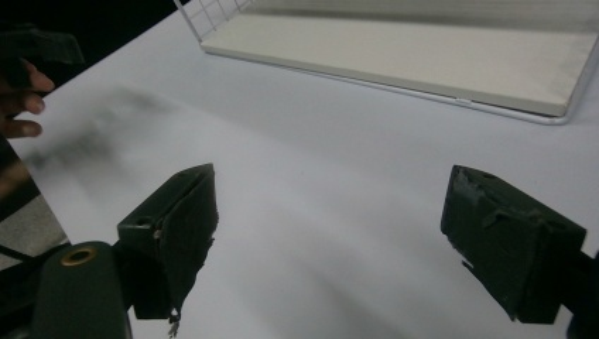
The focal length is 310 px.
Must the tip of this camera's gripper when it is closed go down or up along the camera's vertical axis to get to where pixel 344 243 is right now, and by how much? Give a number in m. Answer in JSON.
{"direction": "down", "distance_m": 0.037}

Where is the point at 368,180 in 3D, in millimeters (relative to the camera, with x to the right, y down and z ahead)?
(46, 7, 204)

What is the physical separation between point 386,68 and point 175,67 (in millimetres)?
294

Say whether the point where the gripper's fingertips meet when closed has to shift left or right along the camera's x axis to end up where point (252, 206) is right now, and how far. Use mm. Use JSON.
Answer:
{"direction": "left", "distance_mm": 42}

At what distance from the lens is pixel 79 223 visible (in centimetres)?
26.3

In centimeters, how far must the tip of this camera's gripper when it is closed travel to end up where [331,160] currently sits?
11.5

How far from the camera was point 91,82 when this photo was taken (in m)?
0.474

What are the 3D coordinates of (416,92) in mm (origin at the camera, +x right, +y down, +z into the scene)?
(91, -60, 238)

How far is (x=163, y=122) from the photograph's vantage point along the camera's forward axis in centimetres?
33.1

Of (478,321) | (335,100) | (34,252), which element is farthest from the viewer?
(34,252)

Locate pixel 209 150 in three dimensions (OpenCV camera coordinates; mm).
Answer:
(-80, -17, 275)

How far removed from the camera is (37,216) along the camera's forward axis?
4.319 feet

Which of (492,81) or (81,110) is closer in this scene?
(492,81)

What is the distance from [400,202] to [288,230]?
0.235 feet

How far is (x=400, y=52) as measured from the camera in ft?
0.853

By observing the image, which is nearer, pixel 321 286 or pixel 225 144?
pixel 321 286

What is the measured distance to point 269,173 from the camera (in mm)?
235

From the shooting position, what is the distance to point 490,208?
0.074 meters

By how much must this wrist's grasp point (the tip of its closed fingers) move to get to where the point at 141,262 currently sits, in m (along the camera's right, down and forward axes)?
(-0.042, 0.013, -0.048)

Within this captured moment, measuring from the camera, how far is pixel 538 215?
6.5 cm

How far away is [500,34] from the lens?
236mm

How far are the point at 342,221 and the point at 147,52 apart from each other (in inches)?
17.66

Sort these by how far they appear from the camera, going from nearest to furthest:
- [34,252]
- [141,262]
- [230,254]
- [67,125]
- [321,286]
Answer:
[141,262]
[321,286]
[230,254]
[67,125]
[34,252]

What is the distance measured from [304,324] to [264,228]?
0.219 ft

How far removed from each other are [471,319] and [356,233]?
69 mm

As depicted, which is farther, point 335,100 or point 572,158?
point 335,100
